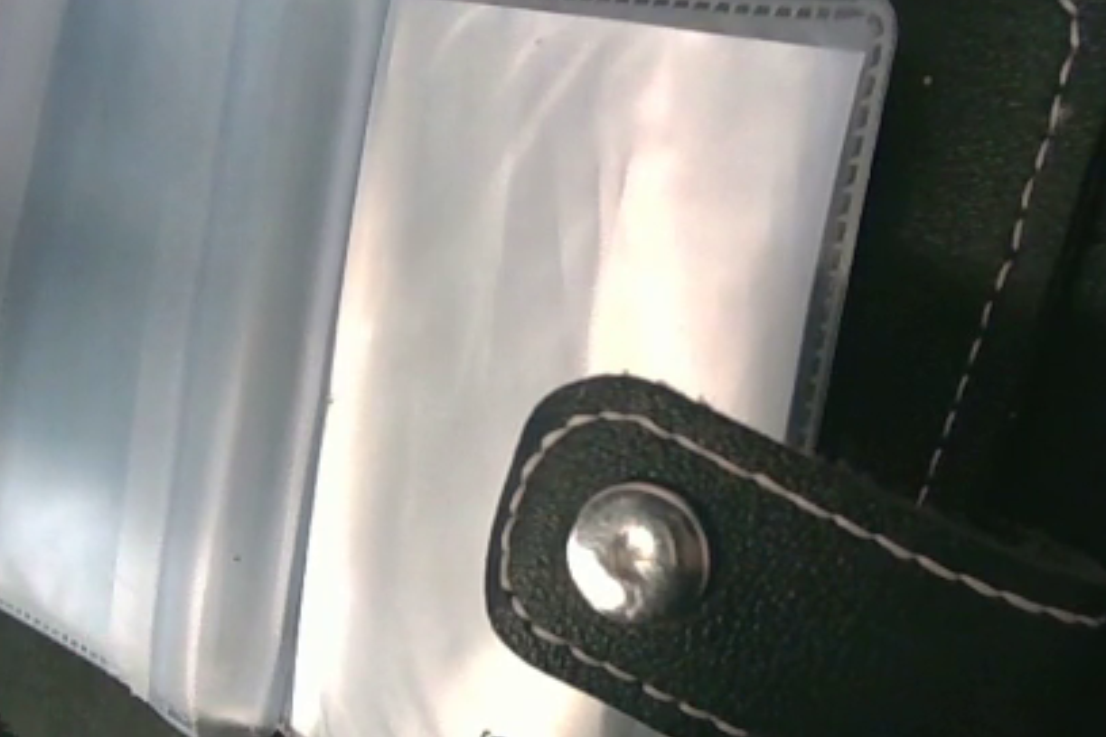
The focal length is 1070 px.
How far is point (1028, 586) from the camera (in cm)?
6.1
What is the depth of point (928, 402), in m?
0.086
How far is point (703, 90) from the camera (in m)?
0.092
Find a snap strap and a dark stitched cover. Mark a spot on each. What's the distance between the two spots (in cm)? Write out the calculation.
Snap strap: pixel (779, 602), depth ≈ 6.8 cm
Dark stitched cover: pixel (996, 142), depth ≈ 8.2 cm
Gap in the image plane ≈ 3.9 cm
Depth gap = 8.2 − 6.8 = 1.4 cm
Total distance = √(gap in the image plane² + depth gap²) = √(3.9² + 1.4²) = 4.1 cm
